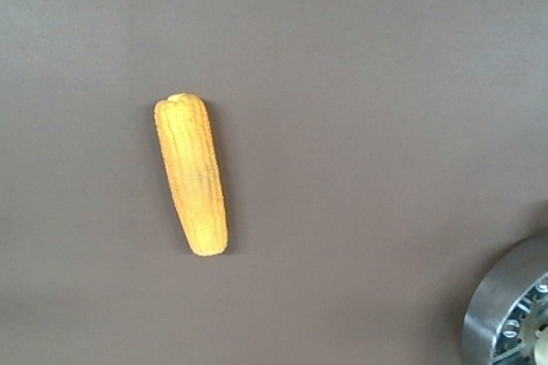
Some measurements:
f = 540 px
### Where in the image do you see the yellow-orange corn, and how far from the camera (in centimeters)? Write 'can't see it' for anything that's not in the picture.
(193, 174), 50.3 cm

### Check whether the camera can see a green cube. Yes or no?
No.

